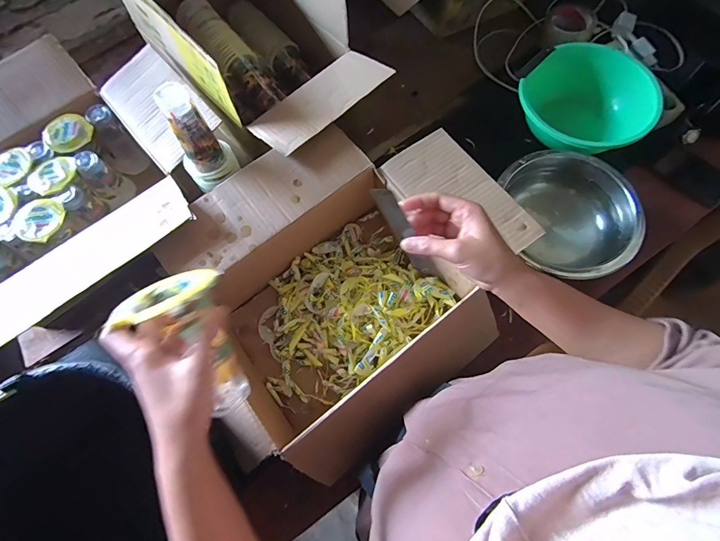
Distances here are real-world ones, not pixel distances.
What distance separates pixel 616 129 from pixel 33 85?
1.01 m

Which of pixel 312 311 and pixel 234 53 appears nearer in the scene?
pixel 312 311

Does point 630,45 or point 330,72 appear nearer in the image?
point 330,72

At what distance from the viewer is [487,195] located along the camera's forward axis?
0.54 metres

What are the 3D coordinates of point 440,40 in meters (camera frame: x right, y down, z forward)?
(0.171, -0.491, 0.801)

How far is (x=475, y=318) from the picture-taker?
0.54 m

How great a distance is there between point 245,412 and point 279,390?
11.8cm

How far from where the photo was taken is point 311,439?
48.4 centimetres

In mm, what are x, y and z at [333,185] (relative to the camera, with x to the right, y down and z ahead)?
(-39, -127, 562)

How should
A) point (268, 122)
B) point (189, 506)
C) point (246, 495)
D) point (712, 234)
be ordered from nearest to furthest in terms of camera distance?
point (189, 506) < point (246, 495) < point (268, 122) < point (712, 234)

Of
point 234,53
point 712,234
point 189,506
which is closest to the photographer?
point 189,506

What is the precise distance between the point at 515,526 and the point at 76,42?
45.12 inches

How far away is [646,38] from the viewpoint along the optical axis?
749 mm

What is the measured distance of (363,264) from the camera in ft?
2.05

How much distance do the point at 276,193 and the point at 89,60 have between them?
646 millimetres

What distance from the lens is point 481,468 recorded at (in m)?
0.25

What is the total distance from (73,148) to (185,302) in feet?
1.81

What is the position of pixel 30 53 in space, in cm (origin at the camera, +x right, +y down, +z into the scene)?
(-55.0, -36.2, 62.6)

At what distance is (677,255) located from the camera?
87.2cm

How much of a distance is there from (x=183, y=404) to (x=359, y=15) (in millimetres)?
813

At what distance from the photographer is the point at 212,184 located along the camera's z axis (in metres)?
0.58

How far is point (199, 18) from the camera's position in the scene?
66.9 centimetres
